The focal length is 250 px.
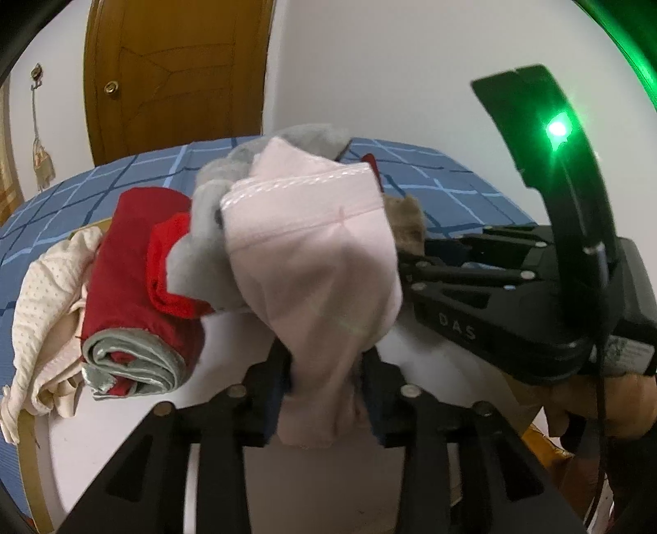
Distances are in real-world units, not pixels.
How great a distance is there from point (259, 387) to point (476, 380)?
12.1 cm

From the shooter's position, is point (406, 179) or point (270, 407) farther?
point (406, 179)

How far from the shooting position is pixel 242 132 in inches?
38.56

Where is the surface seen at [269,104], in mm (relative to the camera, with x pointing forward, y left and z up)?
(950, 240, 826)

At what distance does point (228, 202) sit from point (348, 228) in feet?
0.130

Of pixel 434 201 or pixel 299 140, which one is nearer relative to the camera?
pixel 299 140

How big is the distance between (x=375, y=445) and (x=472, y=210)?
0.309 metres

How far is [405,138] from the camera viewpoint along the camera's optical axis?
1.906ft

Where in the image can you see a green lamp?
(557, 129)

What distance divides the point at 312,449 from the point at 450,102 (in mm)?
677

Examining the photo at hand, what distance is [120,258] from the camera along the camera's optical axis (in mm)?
90

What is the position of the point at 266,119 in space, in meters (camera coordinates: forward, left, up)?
(1.009, 0.262, 0.771)

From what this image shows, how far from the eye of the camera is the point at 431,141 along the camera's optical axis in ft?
1.697

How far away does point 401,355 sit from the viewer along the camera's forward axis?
0.415ft

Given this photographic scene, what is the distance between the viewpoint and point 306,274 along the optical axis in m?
0.078

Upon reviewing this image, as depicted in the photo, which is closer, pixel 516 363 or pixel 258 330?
pixel 516 363

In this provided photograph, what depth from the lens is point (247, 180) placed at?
76mm

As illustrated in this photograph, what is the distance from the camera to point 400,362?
123 millimetres
